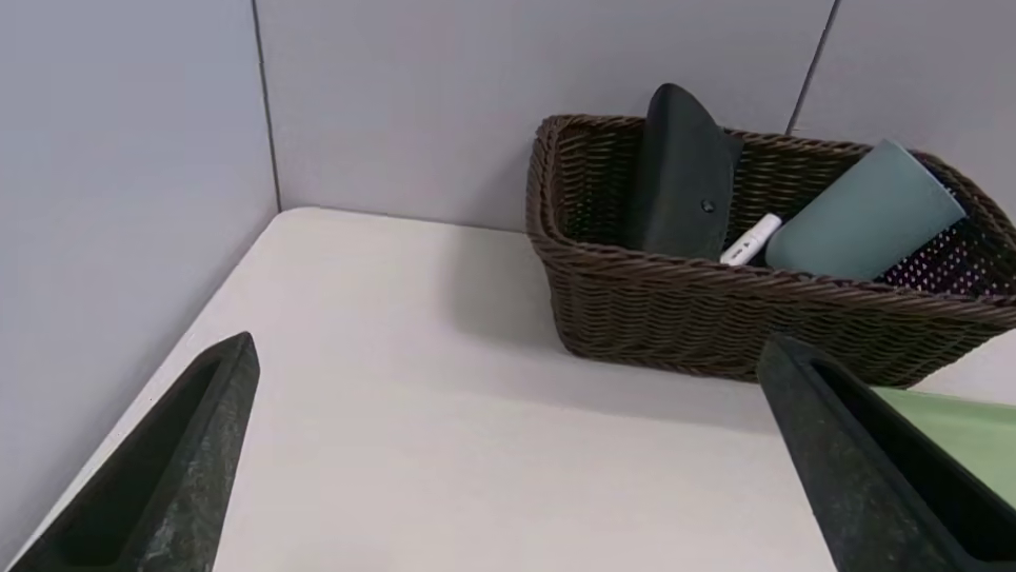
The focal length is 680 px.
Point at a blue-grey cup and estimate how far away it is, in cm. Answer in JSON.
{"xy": [882, 210], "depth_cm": 42.2}
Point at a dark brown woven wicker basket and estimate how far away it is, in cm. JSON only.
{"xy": [653, 310], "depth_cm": 40.1}
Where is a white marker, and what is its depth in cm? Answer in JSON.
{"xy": [746, 247], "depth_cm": 47.9}
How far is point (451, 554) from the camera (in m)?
0.340
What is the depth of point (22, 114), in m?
0.306
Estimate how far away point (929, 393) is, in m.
0.424
